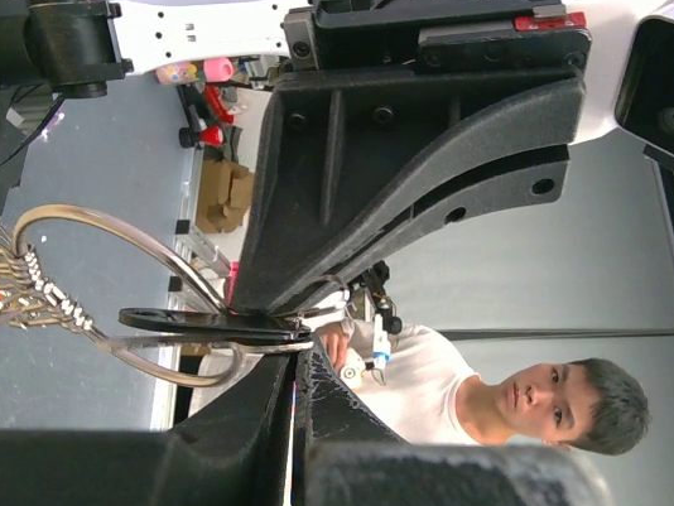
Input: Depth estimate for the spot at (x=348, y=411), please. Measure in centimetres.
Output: Roughly 8.5 centimeters.
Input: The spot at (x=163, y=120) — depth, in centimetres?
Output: Roughly 86.4 centimeters.
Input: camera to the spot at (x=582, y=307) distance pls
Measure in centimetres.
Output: Roughly 293.8 centimeters.
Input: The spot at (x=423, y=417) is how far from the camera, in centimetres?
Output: Roughly 109.6 centimeters.
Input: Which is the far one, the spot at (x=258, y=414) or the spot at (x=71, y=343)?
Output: The spot at (x=71, y=343).
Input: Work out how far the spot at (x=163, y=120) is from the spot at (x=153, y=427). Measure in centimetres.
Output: Roughly 52.5 centimeters.
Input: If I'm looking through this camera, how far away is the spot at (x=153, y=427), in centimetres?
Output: Roughly 78.9 centimeters.
